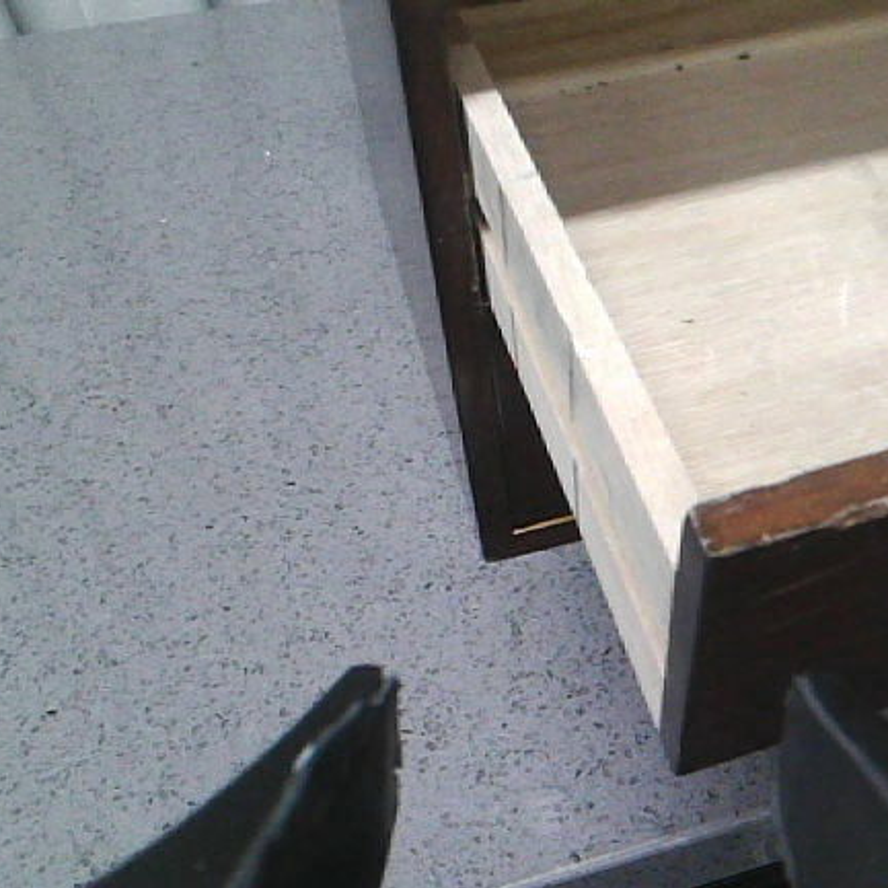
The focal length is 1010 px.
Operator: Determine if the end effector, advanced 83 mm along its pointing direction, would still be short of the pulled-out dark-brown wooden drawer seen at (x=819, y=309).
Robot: Yep.
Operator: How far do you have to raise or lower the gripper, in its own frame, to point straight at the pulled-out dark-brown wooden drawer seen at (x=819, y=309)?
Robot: Up by 11 mm.
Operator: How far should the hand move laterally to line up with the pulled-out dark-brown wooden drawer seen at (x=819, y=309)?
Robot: Right by 65 mm.
